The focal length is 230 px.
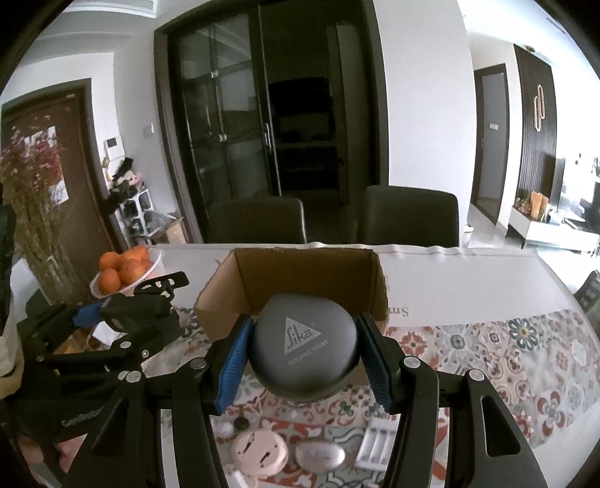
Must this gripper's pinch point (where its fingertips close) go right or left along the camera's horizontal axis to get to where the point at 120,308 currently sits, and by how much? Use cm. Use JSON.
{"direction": "left", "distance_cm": 13.8}

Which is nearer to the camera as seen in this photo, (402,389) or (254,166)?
(402,389)

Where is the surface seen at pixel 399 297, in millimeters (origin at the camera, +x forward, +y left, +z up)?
(447, -199, -81)

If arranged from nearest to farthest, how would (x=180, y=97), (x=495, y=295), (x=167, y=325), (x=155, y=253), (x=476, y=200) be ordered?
(x=167, y=325)
(x=495, y=295)
(x=155, y=253)
(x=180, y=97)
(x=476, y=200)

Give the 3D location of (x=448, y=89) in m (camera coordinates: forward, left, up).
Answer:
(0.868, -0.839, 0.983)

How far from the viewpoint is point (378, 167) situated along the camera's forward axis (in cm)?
127.6

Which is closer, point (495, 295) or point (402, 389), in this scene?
point (402, 389)

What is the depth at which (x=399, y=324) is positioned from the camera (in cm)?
38.8

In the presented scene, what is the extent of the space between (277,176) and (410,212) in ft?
3.331

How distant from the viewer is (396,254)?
0.579 meters

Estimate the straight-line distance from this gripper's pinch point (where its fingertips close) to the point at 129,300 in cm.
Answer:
13.0

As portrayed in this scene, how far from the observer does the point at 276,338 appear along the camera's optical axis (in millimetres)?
97

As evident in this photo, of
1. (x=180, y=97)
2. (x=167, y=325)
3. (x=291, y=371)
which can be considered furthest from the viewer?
(x=180, y=97)

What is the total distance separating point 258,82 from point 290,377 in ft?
5.248

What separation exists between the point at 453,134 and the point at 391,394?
1.509 metres

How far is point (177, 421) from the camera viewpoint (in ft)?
0.147

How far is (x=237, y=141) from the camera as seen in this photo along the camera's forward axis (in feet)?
4.623

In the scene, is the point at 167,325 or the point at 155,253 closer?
the point at 167,325

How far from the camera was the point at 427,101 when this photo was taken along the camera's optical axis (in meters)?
0.950

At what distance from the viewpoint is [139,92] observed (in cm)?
110.2

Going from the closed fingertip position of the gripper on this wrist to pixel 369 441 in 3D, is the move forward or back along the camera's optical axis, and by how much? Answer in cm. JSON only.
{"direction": "forward", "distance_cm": 8.9}

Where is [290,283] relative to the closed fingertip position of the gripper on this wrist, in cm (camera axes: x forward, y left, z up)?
(24.9, 2.3, -0.4)

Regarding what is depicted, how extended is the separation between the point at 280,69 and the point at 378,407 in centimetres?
172.4

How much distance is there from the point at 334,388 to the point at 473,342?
388mm

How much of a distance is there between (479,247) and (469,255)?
0.074 metres

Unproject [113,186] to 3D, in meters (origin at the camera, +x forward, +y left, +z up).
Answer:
(1.383, 1.606, 0.605)

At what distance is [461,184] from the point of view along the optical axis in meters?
1.175
